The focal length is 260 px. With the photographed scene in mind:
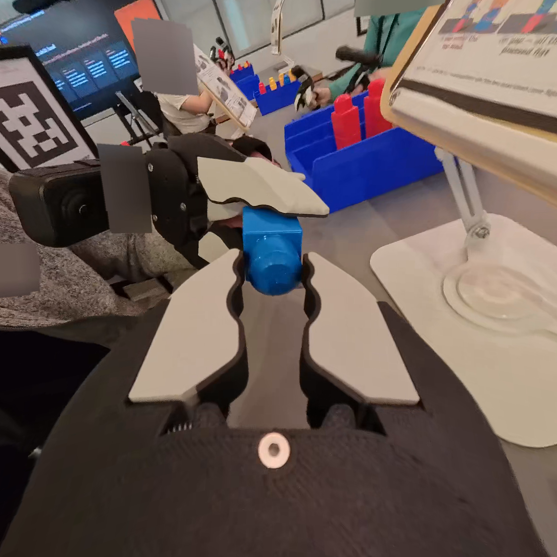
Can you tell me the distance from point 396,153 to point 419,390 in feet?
1.292

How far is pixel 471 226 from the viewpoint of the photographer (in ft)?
0.940

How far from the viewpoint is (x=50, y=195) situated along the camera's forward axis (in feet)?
0.448

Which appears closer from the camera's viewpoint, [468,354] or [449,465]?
[449,465]

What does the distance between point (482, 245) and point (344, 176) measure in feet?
0.645

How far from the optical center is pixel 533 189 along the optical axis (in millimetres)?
130

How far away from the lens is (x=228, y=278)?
105 millimetres

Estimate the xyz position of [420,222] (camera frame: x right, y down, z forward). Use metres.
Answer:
(0.194, -0.079, 0.358)

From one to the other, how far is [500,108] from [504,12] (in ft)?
0.235

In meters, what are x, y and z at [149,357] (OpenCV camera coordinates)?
(-0.036, 0.022, 0.073)

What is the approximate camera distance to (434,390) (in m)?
0.068

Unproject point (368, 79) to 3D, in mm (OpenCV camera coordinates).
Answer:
(274, -615, 780)

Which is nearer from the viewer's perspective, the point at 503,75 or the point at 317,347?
the point at 317,347

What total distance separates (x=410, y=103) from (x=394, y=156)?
0.679 ft

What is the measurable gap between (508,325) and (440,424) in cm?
23.5

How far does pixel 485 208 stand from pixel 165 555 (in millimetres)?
433

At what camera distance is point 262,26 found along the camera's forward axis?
149.46 inches

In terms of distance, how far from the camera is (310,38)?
3.869m

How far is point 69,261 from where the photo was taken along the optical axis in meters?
0.316

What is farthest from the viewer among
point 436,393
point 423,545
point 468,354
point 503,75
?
point 468,354

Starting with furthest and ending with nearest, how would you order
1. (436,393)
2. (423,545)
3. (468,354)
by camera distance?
(468,354), (436,393), (423,545)

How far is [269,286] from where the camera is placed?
0.128m
